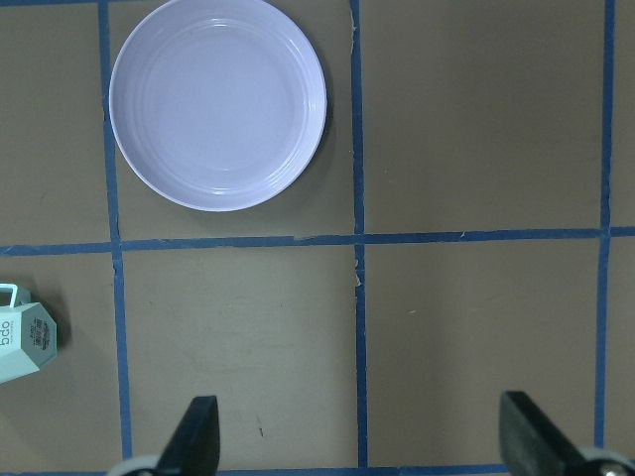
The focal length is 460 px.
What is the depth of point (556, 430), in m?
0.121
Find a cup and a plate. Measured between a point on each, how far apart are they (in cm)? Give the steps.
Cup: at (22, 342), depth ≈ 41.0 cm
Plate: at (218, 102), depth ≈ 44.8 cm
Gap in the image plane ≈ 28.1 cm
Depth gap = 44.8 − 41.0 = 3.8 cm
Total distance = √(gap in the image plane² + depth gap²) = √(28.1² + 3.8²) = 28.4 cm
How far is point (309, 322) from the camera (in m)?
0.465
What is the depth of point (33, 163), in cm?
45.7
